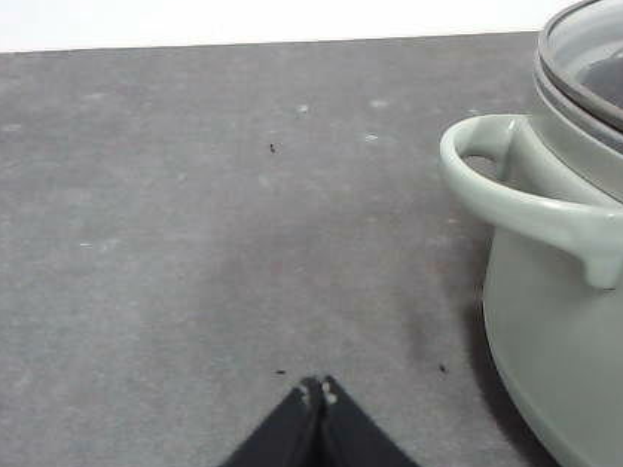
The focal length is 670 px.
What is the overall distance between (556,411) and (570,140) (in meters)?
0.090

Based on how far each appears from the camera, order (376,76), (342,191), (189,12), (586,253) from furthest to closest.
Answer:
1. (189,12)
2. (376,76)
3. (342,191)
4. (586,253)

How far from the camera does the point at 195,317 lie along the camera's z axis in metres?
0.340

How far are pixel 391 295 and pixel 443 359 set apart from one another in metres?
0.053

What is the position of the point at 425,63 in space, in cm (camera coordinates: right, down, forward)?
(11.4, -16.9, 67.9)

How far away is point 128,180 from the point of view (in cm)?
47.2

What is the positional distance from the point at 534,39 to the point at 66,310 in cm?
58.5

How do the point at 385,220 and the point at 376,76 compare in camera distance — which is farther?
the point at 376,76

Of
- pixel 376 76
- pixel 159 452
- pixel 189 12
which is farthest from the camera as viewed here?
pixel 189 12

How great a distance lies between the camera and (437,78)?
64.0 cm

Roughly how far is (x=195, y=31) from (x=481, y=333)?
1.763 feet

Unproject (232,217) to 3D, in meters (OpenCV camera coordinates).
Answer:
(-0.050, -0.010, 0.426)

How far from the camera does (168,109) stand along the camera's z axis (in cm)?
58.6

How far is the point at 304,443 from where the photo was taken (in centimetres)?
10.3

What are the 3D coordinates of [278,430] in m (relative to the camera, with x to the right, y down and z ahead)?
(-0.005, 0.031, 0.104)

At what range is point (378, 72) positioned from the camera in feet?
2.166

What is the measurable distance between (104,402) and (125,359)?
0.028 metres

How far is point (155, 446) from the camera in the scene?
0.269 m

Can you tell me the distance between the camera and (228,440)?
271mm

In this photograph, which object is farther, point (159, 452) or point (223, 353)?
point (223, 353)

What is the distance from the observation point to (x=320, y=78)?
64.7cm

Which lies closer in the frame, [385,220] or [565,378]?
[565,378]

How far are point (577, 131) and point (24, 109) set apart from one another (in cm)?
51.7
